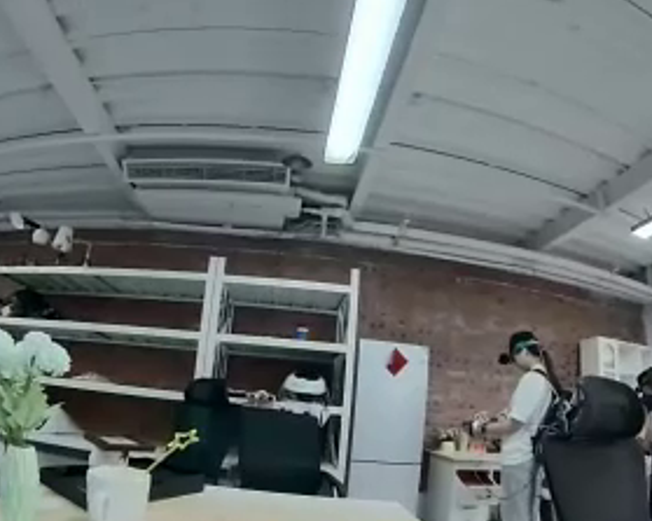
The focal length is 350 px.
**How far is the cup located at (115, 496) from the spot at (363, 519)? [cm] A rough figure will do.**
49cm

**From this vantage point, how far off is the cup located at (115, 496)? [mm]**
358mm

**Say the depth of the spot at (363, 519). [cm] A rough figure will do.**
58cm

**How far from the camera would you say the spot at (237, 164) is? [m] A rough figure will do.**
2.53m

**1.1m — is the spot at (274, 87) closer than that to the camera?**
nope

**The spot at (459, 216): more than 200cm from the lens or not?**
yep

